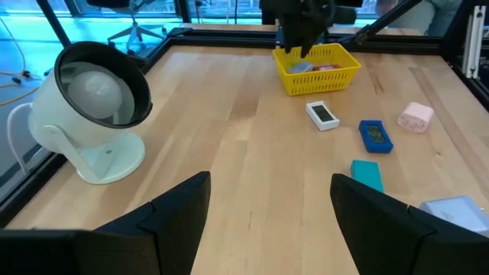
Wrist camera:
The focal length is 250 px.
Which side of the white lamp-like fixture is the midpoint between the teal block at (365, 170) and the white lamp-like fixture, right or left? right
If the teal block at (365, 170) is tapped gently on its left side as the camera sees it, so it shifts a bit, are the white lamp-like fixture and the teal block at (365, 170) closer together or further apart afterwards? further apart
